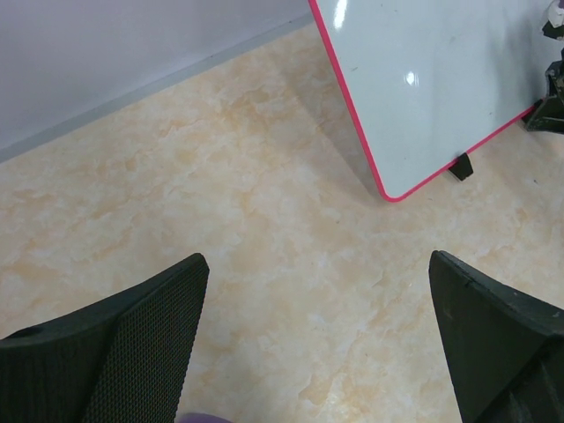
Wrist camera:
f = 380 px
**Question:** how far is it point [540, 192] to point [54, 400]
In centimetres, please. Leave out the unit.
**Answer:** 58.4

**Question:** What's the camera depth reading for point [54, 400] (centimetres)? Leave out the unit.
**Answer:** 6.9

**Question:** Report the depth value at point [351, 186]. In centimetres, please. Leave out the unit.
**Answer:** 50.9

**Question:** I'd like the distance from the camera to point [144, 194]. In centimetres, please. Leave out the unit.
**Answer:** 51.8

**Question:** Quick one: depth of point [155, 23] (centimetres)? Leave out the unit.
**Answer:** 51.0

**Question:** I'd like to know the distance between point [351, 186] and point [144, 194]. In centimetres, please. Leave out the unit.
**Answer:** 27.3

